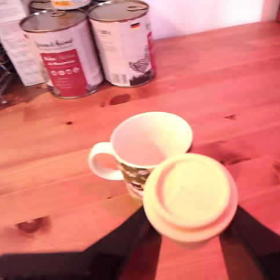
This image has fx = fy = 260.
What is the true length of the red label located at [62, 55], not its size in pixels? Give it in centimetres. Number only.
7.7
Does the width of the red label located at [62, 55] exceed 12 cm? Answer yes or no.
No
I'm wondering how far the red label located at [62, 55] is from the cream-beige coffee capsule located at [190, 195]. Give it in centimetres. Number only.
39.8
